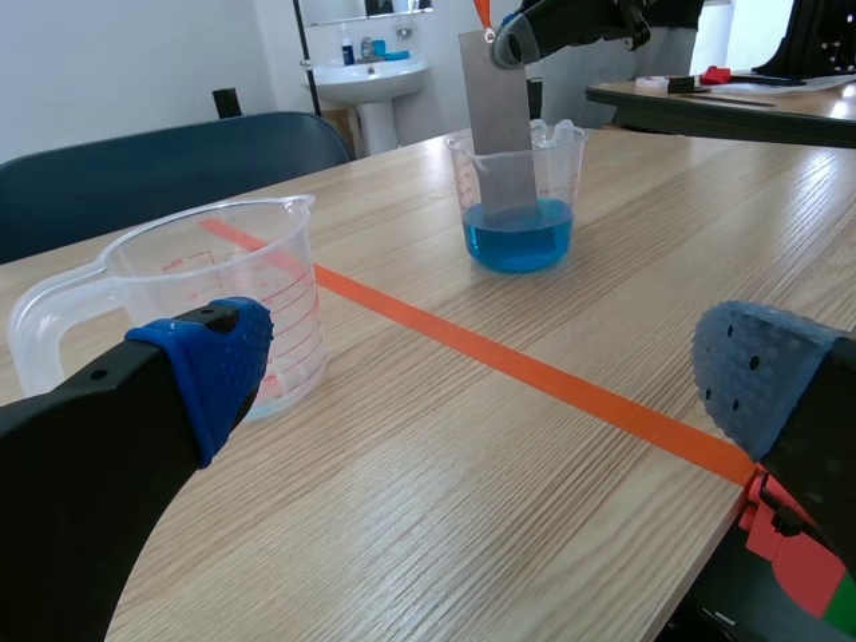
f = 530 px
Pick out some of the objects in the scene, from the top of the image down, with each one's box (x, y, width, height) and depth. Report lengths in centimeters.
- soap bottle: [340, 23, 16, 43], 238.8 cm
- white sink: [314, 51, 115, 104], 229.8 cm
- red plastic part: [700, 66, 32, 20], 103.2 cm
- dark blue chair: [0, 112, 350, 150], 57.6 cm
- clear beaker: [448, 120, 139, 153], 34.0 cm
- clear plastic measuring jug: [8, 195, 318, 224], 27.5 cm
- blue liquid: [463, 198, 109, 75], 35.2 cm
- orange tape strip: [198, 218, 107, 59], 22.5 cm
- orange tape strip: [202, 221, 554, 265], 20.8 cm
- red plastic part: [740, 476, 105, 142], 17.6 cm

